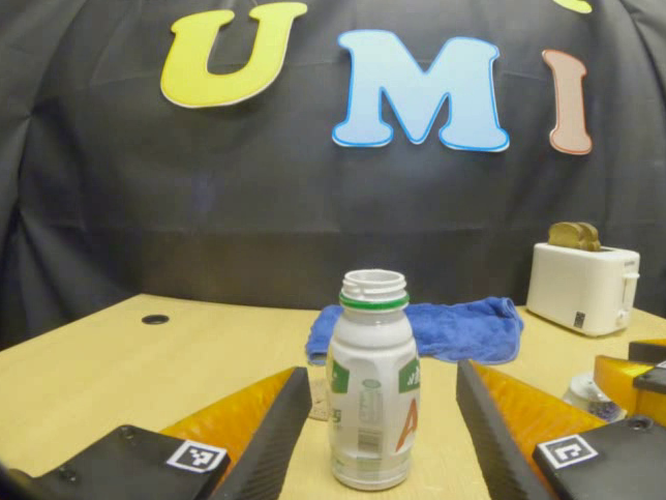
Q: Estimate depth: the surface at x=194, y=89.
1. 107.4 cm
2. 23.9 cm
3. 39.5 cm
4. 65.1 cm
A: 4. 65.1 cm
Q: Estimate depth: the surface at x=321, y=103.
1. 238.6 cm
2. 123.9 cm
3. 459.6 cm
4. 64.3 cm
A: 4. 64.3 cm
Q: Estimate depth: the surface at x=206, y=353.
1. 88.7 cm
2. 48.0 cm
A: 2. 48.0 cm
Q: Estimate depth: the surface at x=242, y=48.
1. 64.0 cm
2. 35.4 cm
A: 1. 64.0 cm
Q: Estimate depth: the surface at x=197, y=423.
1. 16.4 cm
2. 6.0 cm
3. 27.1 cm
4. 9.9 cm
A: 4. 9.9 cm
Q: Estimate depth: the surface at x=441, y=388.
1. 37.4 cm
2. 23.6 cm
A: 1. 37.4 cm
